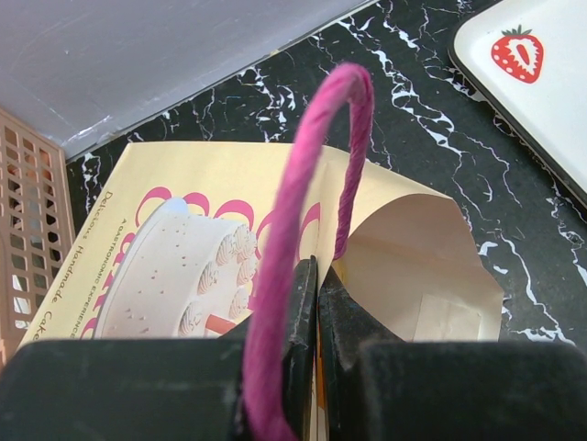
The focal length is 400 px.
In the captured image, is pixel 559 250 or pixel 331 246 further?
pixel 559 250

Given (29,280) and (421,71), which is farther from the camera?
(421,71)

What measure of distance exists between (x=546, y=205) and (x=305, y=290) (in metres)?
0.294

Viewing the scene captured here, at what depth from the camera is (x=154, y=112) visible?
18.86 inches

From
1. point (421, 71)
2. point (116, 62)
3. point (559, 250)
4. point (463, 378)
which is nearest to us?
point (463, 378)

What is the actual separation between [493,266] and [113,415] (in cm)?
32.6

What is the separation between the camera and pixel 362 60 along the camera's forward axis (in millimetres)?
420

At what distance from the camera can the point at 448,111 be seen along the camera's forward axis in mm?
368

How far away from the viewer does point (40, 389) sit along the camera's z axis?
0.108ft

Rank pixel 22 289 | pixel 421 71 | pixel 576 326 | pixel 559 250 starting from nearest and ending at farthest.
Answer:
pixel 576 326 → pixel 559 250 → pixel 22 289 → pixel 421 71

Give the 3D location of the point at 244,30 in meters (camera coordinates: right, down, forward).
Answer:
(-0.054, -0.212, 0.449)

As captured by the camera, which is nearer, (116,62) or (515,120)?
(515,120)

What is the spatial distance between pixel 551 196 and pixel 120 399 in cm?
36.3

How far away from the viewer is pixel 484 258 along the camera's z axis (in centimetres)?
31.0

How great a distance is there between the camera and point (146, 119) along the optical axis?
1.571ft

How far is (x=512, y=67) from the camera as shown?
36.0 cm

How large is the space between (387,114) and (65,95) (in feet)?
1.139

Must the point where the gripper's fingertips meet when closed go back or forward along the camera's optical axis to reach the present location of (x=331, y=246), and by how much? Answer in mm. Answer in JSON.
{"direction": "back", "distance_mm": 25}

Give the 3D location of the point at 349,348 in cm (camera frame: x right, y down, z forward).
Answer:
(1.1, 2.4, 7.2)

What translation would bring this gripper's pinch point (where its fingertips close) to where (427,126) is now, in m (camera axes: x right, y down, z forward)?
(0.119, -0.109, 0.219)

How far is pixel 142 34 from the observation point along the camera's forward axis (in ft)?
1.380

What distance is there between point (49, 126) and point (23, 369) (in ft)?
1.706

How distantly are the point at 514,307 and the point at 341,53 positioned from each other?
0.308 m

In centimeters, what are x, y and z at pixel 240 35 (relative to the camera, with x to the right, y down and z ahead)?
(-5.8, -20.8, 45.3)

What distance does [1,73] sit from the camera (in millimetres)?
408

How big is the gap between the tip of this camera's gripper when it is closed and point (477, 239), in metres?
0.221

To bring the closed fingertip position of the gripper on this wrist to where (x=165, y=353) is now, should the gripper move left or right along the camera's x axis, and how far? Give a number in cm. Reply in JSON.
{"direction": "left", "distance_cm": 2.0}
